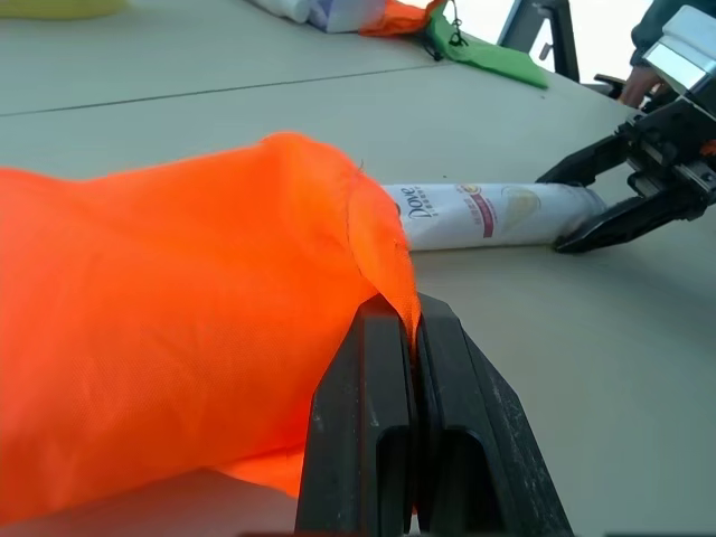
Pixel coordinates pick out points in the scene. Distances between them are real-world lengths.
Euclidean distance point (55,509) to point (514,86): 59.2 cm
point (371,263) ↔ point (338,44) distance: 47.5 cm
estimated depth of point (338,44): 48.9 cm
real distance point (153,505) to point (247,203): 7.9 cm
